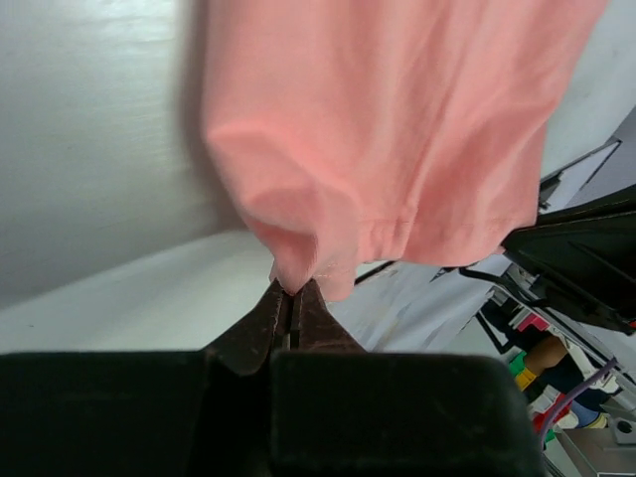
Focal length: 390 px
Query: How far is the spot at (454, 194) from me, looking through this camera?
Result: 21.3 centimetres
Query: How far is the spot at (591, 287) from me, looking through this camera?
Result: 23.8 centimetres
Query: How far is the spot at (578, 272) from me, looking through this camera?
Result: 23.6 centimetres
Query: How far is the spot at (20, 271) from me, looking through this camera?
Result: 11.5 centimetres
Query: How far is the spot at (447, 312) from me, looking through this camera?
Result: 67.1 centimetres
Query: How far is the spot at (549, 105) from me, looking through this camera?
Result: 20.0 centimetres
